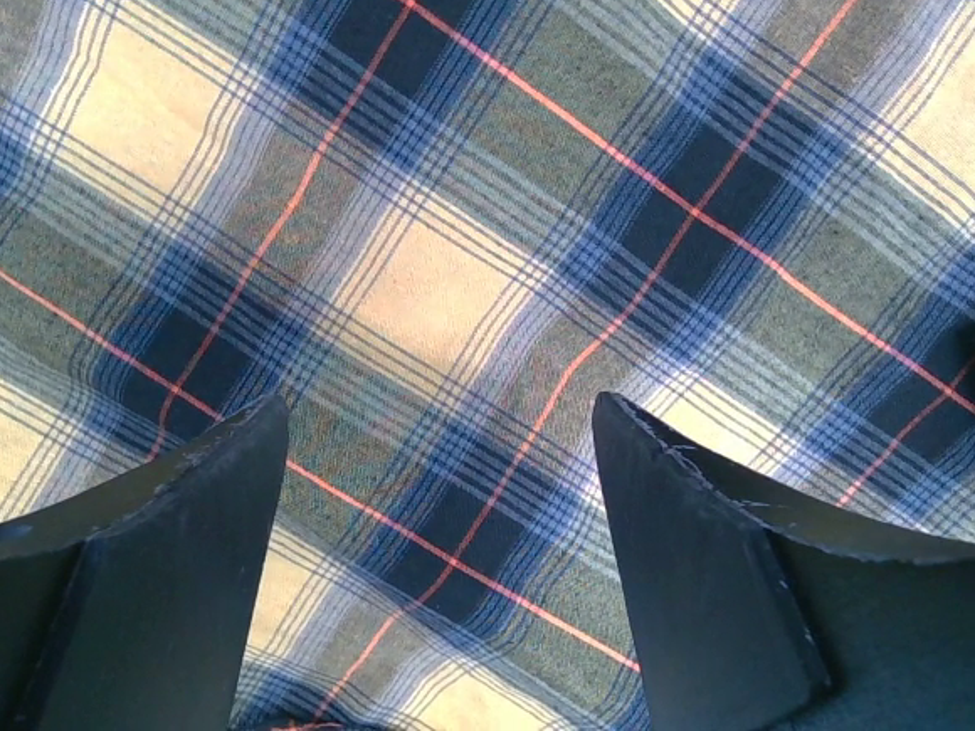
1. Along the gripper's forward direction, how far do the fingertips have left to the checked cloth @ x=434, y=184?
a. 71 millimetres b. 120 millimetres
a
